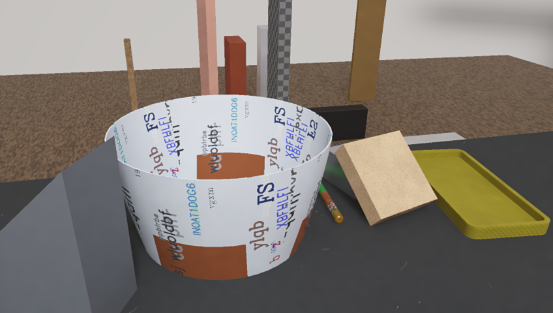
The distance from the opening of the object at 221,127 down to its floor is 110 millimetres.
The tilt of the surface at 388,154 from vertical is 50°.
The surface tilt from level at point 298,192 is 81°.
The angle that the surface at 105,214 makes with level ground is 90°.
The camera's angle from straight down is 65°.
